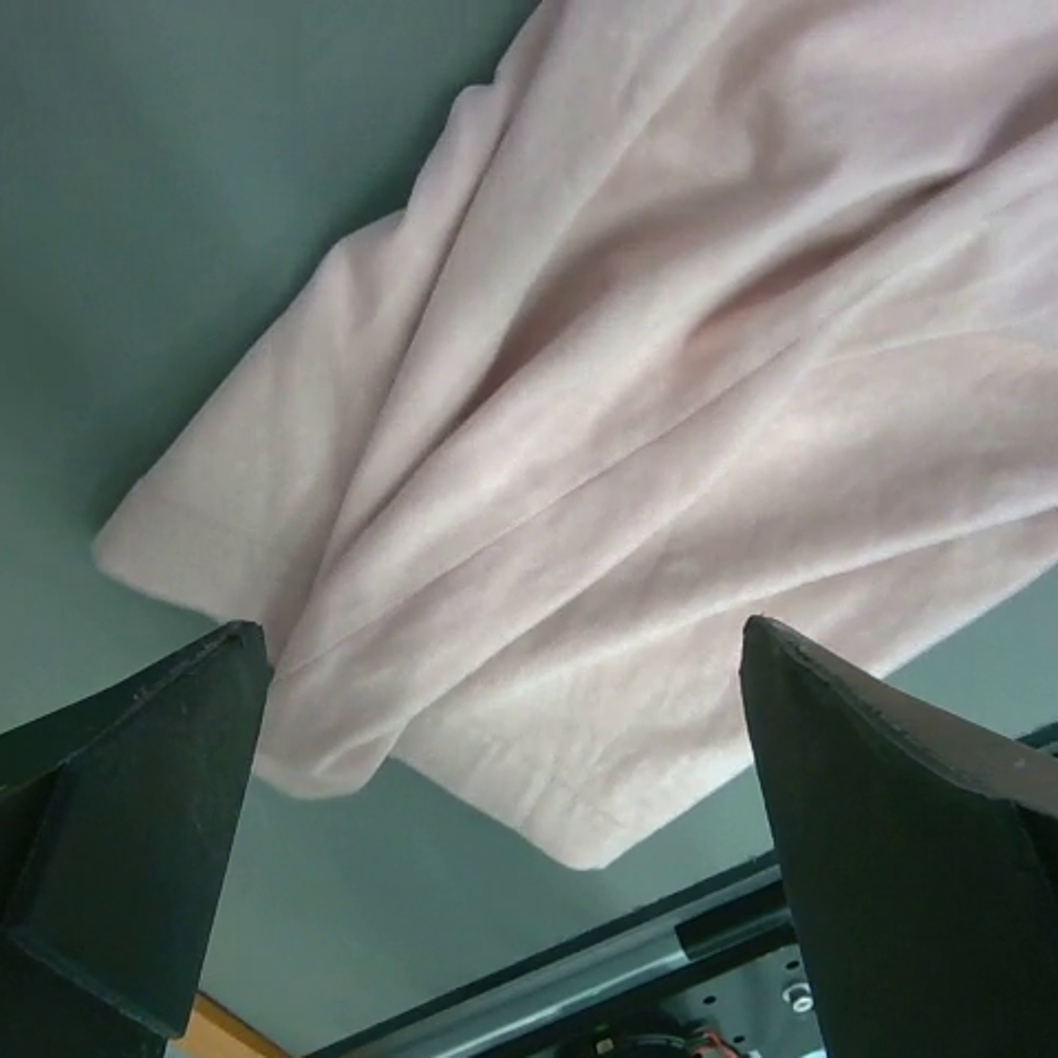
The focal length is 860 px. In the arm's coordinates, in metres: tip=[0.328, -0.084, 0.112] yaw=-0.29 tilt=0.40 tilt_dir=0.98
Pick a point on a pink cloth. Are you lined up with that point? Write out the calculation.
Pink cloth: pixel (763, 307)
Where the gripper would land: (462, 458)
Error right in the image ≈ 0.073 m
Error up in the image ≈ 0.036 m
Image right, in the arm's axes = (cos(yaw), sin(yaw)) = (cos(-0.29), sin(-0.29)) = (0.958, -0.286)
Image up, in the arm's axes = (-sin(yaw), cos(yaw)) = (0.286, 0.958)
Move = error right * image right + error up * image up = 0.073 * (0.958, -0.286) + 0.036 * (0.286, 0.958) = (0.080, 0.014) m
New position = tip + move = (0.328, -0.084) + (0.080, 0.014) = (0.408, -0.070) m
Distance to move = sqrt(0.080^2 + 0.014^2) = 0.081 m
Lined up (within 0.02 m)? 0.081 >= 0.02, so no
